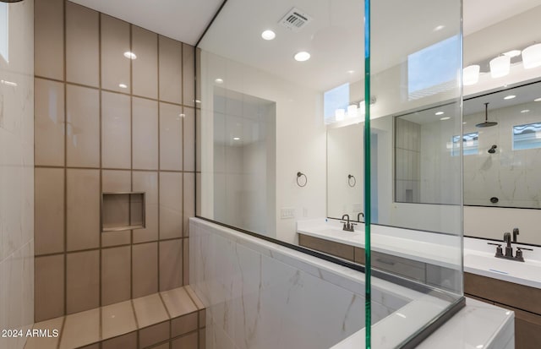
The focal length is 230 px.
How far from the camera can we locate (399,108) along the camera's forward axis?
0.84 meters

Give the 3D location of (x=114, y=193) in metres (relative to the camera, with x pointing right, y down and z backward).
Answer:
(-1.15, 0.14, -1.68)

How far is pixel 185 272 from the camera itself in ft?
6.44

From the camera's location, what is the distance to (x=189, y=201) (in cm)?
201

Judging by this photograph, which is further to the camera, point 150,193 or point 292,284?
point 150,193

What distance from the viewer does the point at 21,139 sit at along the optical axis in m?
1.20

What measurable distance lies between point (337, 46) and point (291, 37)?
1.12 feet

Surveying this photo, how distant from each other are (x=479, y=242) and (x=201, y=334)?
6.54ft

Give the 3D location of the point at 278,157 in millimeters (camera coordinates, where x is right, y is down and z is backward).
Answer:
(72, -151, -2039)

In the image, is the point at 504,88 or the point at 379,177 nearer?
the point at 379,177

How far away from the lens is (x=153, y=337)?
1.45 meters

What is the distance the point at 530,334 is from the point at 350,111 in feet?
5.64

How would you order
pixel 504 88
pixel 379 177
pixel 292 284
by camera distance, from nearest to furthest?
pixel 379 177 → pixel 292 284 → pixel 504 88

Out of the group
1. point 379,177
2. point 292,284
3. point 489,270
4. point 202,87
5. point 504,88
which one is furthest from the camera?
point 202,87

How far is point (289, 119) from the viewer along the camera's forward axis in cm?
208

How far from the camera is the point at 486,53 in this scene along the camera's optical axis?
1.56 meters

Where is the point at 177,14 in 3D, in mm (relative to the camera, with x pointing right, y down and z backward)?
(-677, -1169, -1674)

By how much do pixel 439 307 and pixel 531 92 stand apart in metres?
1.65

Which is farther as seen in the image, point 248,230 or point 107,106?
point 107,106

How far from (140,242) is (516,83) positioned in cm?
281

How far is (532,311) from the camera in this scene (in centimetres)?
108

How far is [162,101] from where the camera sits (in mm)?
1892

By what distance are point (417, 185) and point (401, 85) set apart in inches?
15.1
